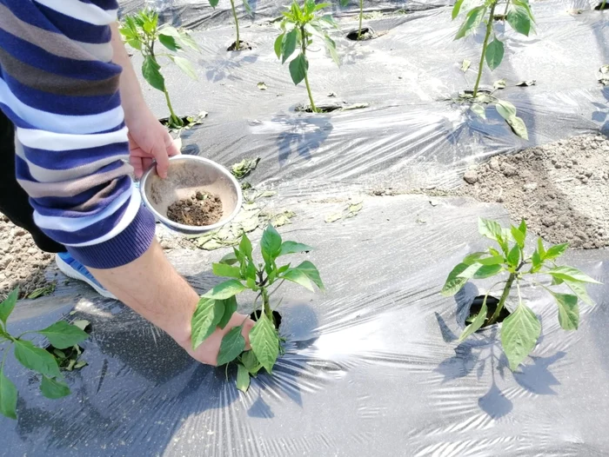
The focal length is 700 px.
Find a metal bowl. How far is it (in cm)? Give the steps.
Position in the image: (186, 186)
Edges: (139, 188), (241, 193)
Span in pixels = √((241 - 139)² + (193 - 188)²) = 102 px
Physical span ≈ 16.8 cm
Depth = focal length · physical span / span in pixels = 700 · 16.8 / 102 = 115.3 cm
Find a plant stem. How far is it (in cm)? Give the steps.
Position in the image: (306, 73)
Edges: (301, 27), (312, 111)
Span in pixels = √((312 - 301)² + (111 - 27)²) = 85 px
Physical span ≈ 18.1 cm
Depth = focal length · physical span / span in pixels = 700 · 18.1 / 85 = 149.1 cm
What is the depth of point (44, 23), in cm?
71.2
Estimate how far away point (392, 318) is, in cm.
107.6
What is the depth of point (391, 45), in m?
1.84
